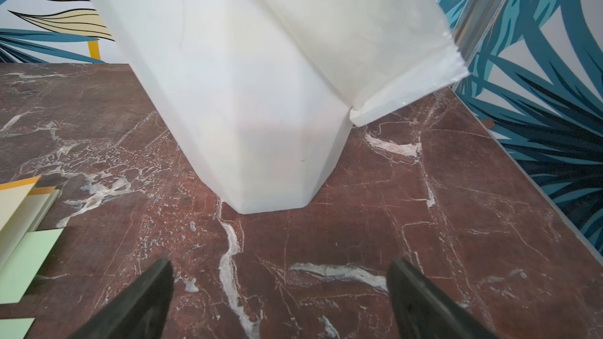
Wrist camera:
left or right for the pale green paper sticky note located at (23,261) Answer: Left.
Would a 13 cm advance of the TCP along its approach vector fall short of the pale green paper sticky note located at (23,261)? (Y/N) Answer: N.
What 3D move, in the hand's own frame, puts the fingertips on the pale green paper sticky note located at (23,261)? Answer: Left 21.2 cm, then down 7.7 cm, then forward 5.8 cm.
